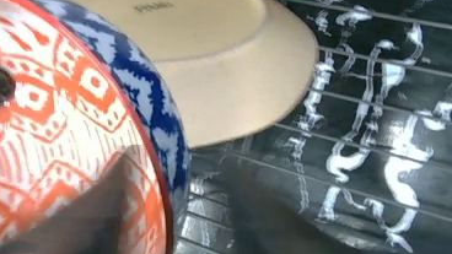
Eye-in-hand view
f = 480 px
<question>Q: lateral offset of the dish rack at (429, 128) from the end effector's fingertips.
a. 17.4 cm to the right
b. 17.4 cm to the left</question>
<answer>a. 17.4 cm to the right</answer>
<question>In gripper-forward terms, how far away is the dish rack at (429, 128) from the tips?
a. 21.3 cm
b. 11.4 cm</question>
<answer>b. 11.4 cm</answer>
